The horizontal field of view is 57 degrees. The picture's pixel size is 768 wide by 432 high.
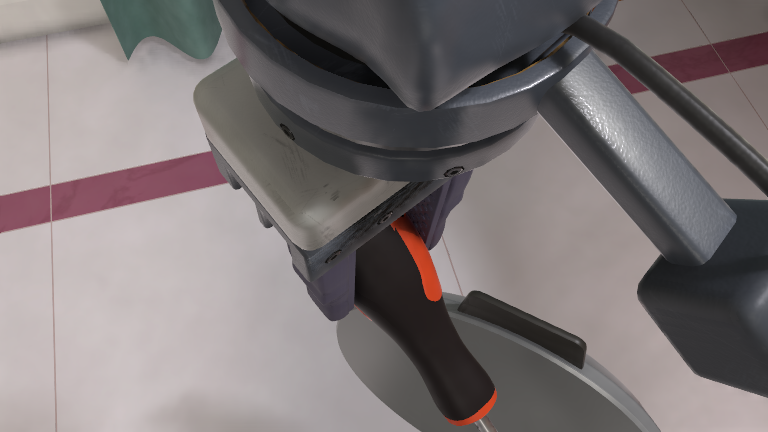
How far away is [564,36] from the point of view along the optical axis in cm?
11.2

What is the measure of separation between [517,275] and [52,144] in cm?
81.5

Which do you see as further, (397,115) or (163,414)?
(163,414)

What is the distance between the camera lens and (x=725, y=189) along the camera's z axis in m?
1.150

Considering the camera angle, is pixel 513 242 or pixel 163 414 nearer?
pixel 163 414

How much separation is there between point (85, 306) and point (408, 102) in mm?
1081

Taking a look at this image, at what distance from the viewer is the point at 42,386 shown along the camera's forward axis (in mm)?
1001

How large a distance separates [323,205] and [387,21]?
0.186 feet

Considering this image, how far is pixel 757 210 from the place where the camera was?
0.111 meters

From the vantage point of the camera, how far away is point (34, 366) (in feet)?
3.332

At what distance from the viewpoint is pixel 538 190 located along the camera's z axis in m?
1.154

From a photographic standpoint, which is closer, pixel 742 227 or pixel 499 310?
pixel 742 227

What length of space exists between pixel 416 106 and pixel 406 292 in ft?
0.576

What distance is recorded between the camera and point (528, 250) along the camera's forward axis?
1.099 meters

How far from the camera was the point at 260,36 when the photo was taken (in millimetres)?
105

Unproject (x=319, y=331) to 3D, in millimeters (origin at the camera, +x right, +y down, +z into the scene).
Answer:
(-95, 170, 1037)

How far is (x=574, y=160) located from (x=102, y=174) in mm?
791

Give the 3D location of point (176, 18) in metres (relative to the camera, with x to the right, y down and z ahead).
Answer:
(-0.356, -0.339, 1.212)

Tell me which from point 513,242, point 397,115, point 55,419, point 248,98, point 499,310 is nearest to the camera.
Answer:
point 397,115

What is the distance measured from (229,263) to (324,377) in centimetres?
23.9

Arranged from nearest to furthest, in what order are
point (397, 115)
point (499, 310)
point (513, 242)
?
point (397, 115), point (499, 310), point (513, 242)

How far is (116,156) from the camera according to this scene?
1200 millimetres

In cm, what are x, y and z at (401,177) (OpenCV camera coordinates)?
(0.3, -0.7, 13.1)
